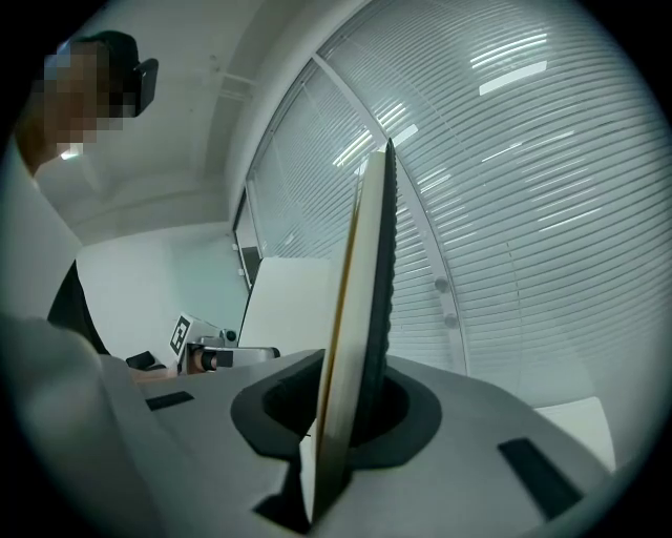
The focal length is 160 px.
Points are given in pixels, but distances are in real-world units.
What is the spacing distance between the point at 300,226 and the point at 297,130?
2.032 ft

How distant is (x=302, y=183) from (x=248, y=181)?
1024 mm

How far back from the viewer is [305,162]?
792 millimetres

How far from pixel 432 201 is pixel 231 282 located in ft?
8.08

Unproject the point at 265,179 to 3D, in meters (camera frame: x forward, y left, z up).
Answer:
(1.183, 0.607, 0.760)

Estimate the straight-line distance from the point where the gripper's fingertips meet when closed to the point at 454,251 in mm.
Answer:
461

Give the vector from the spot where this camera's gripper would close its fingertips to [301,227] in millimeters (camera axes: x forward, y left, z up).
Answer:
(793, 195, 291)

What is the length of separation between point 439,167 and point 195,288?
2725 millimetres

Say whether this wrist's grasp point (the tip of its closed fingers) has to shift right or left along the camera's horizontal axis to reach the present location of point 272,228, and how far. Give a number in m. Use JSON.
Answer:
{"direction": "left", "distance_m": 0.501}

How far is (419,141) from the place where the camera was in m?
0.38

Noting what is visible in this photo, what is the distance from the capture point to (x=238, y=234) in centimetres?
218.4

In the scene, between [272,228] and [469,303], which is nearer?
[469,303]

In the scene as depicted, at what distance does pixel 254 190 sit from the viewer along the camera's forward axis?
4.509 feet

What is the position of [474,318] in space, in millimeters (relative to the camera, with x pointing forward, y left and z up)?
(376, -415, -153)

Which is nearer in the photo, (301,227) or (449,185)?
(449,185)

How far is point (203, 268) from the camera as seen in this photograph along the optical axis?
1.88 m

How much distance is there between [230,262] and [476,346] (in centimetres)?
265.3

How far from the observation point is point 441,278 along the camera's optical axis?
43.2 cm

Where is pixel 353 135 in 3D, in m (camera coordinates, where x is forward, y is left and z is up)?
(0.541, -0.071, 0.552)

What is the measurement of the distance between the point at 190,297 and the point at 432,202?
8.895 feet

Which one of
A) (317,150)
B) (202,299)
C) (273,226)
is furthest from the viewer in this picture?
(202,299)

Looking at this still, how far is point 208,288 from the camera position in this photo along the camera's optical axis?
73.57 inches

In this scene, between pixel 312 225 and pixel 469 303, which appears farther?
pixel 312 225

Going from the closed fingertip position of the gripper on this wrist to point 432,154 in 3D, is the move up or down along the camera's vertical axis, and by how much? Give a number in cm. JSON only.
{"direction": "up", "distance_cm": 38.6}

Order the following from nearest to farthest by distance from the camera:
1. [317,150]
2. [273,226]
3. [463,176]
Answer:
[463,176], [317,150], [273,226]

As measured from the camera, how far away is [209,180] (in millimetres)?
2074

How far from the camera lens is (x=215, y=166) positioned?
2.00m
